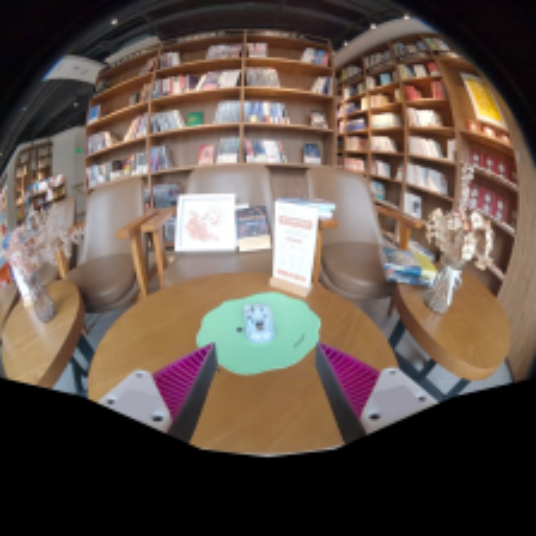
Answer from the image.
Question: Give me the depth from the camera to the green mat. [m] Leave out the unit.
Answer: 0.416

